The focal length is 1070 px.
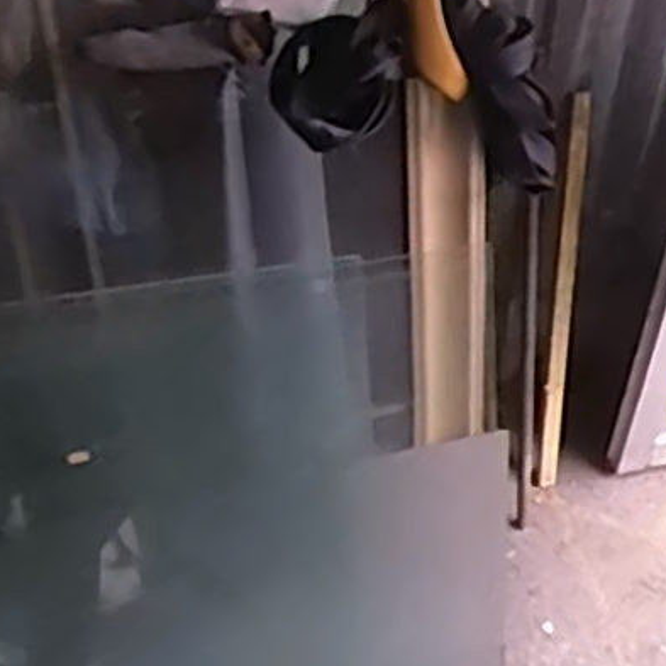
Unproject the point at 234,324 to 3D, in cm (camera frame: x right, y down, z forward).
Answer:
(-9.5, -0.9, 110.4)

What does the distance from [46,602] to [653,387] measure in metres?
1.12

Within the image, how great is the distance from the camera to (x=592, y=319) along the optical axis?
1.82m

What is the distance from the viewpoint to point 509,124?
3.356ft

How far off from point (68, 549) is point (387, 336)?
0.99 meters

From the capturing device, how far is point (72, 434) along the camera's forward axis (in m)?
1.11

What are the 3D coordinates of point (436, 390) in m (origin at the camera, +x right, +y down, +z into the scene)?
(0.121, 0.066, 1.221)

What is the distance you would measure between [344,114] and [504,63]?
154 mm

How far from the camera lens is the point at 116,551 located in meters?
2.64

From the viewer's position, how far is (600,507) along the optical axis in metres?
1.86

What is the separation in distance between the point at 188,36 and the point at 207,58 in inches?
0.95

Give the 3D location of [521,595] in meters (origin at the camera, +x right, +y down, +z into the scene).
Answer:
(0.310, 0.429, 1.730)

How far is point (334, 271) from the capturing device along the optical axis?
110.4 centimetres

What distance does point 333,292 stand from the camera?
1.13 m

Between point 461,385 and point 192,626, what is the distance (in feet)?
3.12

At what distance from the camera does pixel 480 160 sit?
108.4cm

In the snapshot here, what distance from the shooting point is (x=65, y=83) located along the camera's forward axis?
3.151 ft

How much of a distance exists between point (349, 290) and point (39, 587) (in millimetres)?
1087
